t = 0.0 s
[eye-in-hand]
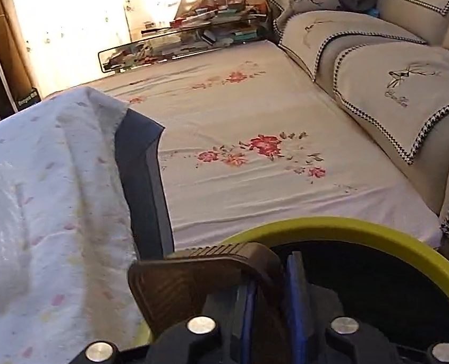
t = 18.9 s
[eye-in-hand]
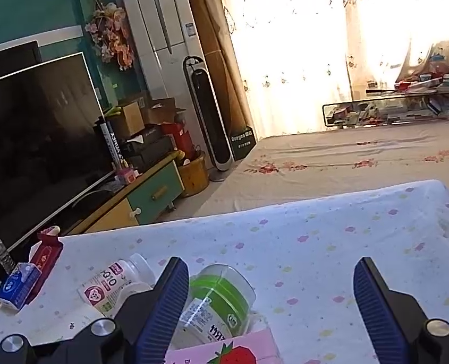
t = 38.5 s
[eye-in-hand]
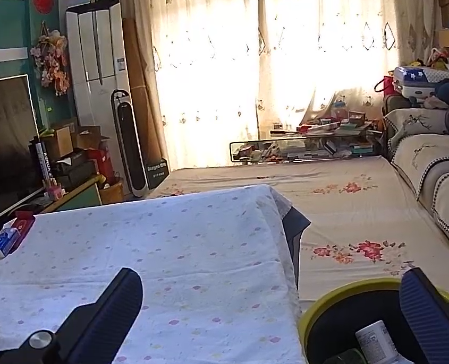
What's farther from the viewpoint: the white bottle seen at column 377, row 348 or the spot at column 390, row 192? The spot at column 390, row 192 is deeper.
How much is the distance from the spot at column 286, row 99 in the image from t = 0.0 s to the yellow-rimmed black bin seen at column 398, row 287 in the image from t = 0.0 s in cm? My estimate is 134.1 cm.
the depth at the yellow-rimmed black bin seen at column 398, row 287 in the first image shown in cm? Around 22.0 cm.
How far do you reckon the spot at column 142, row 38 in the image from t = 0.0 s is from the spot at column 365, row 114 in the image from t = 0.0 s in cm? That's roughly 209.4 cm.
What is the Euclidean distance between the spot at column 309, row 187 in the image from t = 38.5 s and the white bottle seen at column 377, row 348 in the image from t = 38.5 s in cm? Just about 174.2 cm.
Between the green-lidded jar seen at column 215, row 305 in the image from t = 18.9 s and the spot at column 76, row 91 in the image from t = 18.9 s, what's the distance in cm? Approximately 205.9 cm.
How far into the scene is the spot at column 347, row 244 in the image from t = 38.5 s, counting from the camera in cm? 136.9 cm or so.
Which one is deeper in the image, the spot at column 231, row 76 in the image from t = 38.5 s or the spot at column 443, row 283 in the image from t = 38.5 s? That would be the spot at column 231, row 76 in the image from t = 38.5 s.
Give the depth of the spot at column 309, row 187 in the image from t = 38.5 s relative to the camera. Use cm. Approximately 208.6 cm.
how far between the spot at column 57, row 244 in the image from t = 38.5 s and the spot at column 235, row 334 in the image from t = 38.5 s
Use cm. About 44.1 cm.
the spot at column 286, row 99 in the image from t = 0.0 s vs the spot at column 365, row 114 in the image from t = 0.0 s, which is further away The spot at column 286, row 99 in the image from t = 0.0 s is the farther one.
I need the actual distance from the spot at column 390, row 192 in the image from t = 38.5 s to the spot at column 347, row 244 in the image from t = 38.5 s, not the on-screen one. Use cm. ~65.7 cm
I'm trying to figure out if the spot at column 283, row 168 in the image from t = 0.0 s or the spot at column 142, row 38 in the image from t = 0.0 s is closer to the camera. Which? That's the spot at column 283, row 168 in the image from t = 0.0 s.
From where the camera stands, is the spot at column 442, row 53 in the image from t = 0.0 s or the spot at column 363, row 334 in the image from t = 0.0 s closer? The spot at column 363, row 334 in the image from t = 0.0 s is closer to the camera.
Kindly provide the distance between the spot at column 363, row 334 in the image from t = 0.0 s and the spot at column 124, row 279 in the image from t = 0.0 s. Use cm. The distance is about 22.5 cm.
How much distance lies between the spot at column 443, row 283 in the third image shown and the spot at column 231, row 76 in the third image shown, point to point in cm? Around 251.9 cm.
